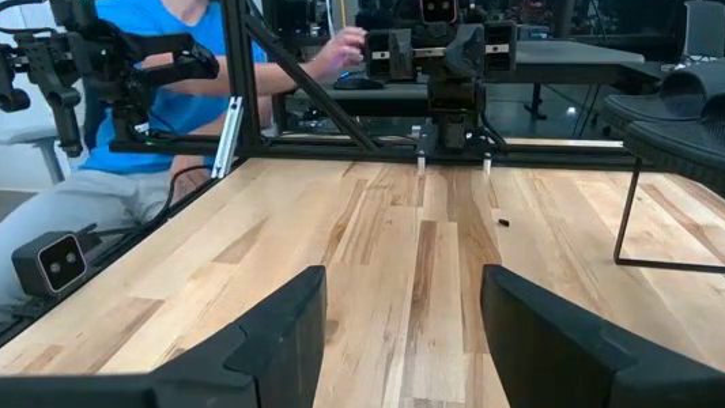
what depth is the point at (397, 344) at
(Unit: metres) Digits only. 0.338
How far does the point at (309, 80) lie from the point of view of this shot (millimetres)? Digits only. 739
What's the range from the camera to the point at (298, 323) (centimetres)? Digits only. 7.6
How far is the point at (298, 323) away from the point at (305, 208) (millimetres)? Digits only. 515
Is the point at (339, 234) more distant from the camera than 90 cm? Nope.
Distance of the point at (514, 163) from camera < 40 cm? Nope.
